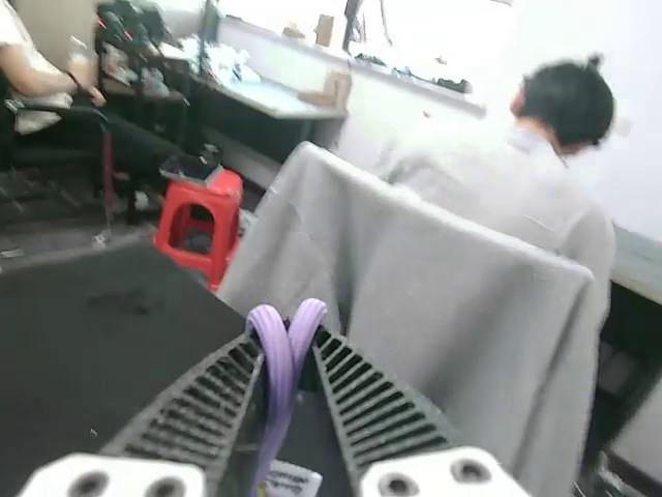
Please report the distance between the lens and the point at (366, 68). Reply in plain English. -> The estimated depth of the point at (366, 68) from the camera is 245.3 cm.
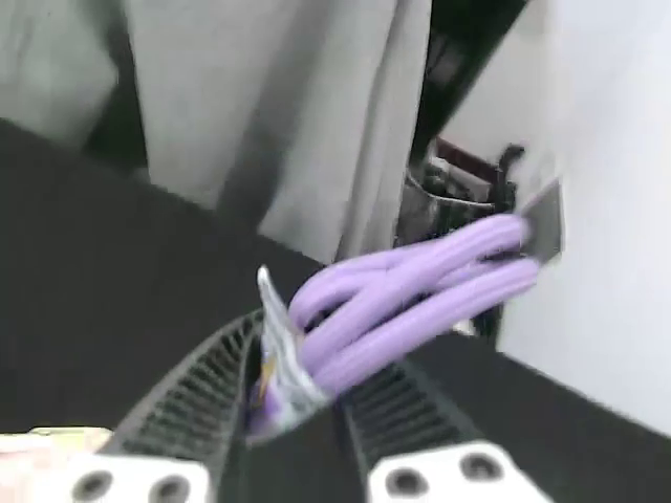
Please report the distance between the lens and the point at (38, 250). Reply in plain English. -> The estimated depth of the point at (38, 250) from the camera is 37.6 cm.
